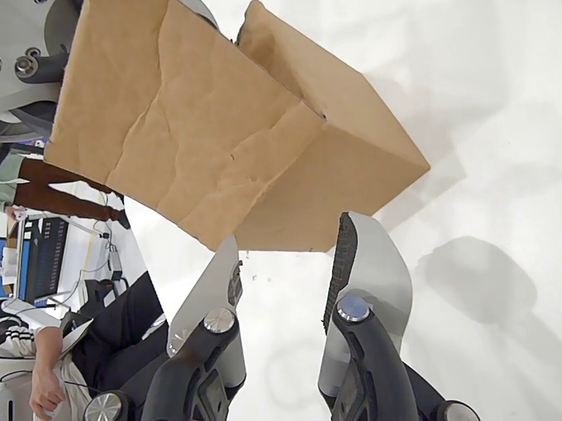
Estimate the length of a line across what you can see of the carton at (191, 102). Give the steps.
True span ≈ 14.3 cm
Edge pixels: (74, 39), (384, 206)
Apparent span = √((384 − 74)² + (206 − 39)²) = 352 px
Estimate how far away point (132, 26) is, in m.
0.100
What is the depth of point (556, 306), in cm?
11.5
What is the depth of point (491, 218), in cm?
13.4
